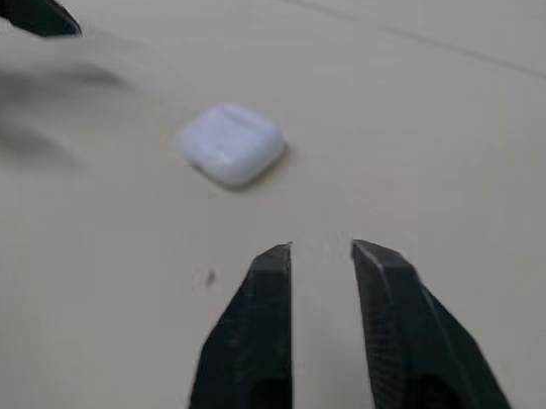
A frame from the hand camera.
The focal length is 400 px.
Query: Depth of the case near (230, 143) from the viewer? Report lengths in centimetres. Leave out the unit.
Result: 21.1
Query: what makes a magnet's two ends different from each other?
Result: one end is a north pole and the other is a south pole, so they pull on or push away other magnets in opposite ways.
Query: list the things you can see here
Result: gripper fingers, small white rounded object, pale surface, dark object at the corner
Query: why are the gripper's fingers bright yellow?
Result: they aren't yellow, they're black.
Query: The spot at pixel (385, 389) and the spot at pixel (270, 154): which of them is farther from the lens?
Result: spot at pixel (270, 154)
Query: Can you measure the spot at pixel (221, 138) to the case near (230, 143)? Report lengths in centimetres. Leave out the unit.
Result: 0.7
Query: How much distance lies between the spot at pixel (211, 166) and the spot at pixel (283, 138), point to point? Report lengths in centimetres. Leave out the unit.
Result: 4.2
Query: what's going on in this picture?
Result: a dark two-fingered gripper is pointed at a pale surface with a small, rounded white object lying on it, and another dark thing pokes in at the top left corner.
